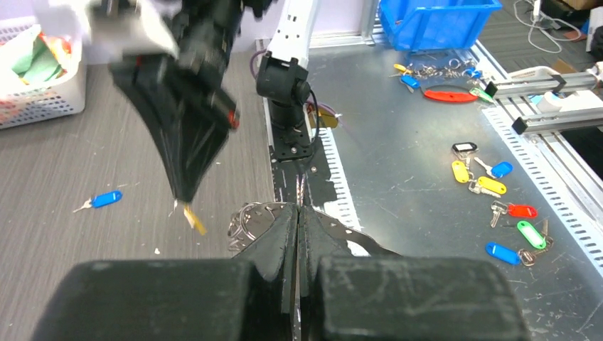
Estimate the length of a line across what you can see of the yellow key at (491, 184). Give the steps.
Actual span ~ 5.1 cm
Edge pixels: (478, 179), (506, 191)
Apparent span = sqrt((506 - 478)**2 + (191 - 179)**2) = 30 px
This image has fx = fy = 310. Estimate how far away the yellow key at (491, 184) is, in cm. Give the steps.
Distance from the camera = focal length * actual span / apparent span = 310 * 5.1 / 30 = 52.7 cm
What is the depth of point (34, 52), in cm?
59.8
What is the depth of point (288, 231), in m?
0.11
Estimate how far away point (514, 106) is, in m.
0.67
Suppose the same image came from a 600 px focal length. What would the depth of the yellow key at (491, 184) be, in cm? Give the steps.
Distance from the camera = focal length * actual span / apparent span = 600 * 5.1 / 30 = 102.0 cm
